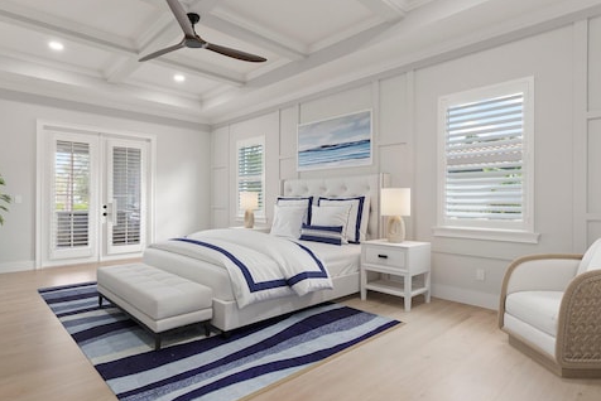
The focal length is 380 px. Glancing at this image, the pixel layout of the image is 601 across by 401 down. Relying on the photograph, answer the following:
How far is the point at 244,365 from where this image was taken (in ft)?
7.59

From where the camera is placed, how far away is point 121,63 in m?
4.69

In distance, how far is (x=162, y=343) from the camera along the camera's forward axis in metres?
2.62

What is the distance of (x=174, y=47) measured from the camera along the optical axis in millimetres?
3187

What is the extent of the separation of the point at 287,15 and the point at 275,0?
0.30 metres

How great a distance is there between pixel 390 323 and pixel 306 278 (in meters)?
0.80

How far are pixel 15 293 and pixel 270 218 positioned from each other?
3.35 metres

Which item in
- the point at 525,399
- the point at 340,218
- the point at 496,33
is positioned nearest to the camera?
the point at 525,399

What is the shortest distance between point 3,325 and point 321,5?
3906 mm

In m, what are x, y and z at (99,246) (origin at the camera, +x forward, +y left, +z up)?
(5.77, 3.20, -0.73)

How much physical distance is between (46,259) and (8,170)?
1.33m

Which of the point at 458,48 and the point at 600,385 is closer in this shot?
the point at 600,385

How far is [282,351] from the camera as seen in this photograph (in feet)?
8.33

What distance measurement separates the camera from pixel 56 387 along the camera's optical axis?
200 cm

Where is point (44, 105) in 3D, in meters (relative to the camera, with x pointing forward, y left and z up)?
(5.19, 3.69, 1.37)

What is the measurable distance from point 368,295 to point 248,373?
2074 mm

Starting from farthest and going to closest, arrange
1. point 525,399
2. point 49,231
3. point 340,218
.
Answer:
point 49,231 > point 340,218 > point 525,399

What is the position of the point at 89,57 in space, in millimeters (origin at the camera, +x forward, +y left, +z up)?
(4668, 2725, 1841)

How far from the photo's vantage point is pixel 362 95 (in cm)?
463

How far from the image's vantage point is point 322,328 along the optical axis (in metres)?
2.98

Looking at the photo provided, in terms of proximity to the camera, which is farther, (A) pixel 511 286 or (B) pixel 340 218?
(B) pixel 340 218

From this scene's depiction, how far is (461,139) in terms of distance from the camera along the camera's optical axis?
377cm
